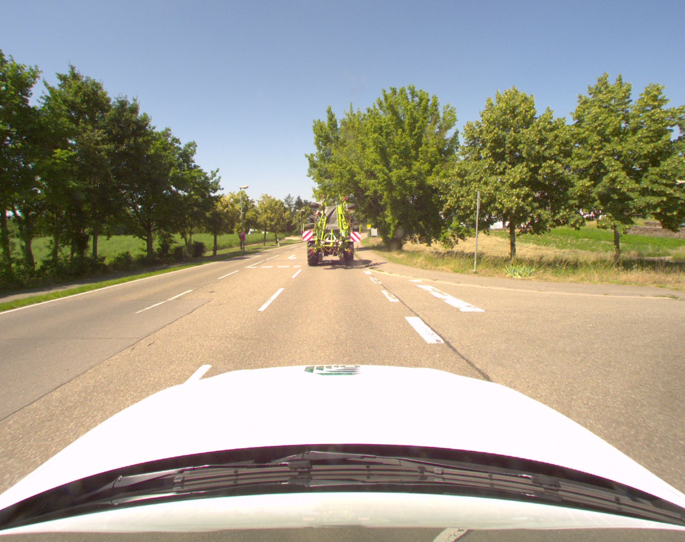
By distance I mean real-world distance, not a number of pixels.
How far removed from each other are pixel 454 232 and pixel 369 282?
16544mm

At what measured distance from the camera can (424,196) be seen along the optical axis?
2651cm

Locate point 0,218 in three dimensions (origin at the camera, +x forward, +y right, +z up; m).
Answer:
(14.16, -14.92, 2.25)

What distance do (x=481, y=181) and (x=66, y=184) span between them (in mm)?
19516

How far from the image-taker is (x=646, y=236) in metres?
49.7

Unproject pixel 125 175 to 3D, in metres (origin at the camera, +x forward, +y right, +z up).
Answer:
(18.08, -12.08, 5.24)

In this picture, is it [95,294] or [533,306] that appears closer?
[533,306]

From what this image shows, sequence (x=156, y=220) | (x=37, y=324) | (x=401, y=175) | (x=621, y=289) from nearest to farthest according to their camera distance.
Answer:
1. (x=37, y=324)
2. (x=621, y=289)
3. (x=401, y=175)
4. (x=156, y=220)

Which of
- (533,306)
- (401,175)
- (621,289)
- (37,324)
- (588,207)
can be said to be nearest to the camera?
(37,324)

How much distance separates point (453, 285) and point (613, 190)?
9680 millimetres

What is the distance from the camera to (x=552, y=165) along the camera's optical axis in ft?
49.5

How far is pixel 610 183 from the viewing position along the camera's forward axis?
14.4 meters

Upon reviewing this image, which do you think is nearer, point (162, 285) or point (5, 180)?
point (162, 285)

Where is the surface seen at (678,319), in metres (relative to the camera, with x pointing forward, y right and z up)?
(6.62, 6.05, -0.83)

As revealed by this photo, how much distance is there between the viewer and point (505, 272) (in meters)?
13.6

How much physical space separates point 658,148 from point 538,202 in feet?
19.4

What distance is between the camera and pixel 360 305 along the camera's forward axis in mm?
7337

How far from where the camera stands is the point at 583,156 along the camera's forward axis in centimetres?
1554

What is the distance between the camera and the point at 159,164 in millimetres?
21731

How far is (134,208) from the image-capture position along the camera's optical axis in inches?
962

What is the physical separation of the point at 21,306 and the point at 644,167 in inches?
893

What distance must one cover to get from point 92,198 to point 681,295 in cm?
2274

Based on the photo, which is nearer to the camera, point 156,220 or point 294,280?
point 294,280
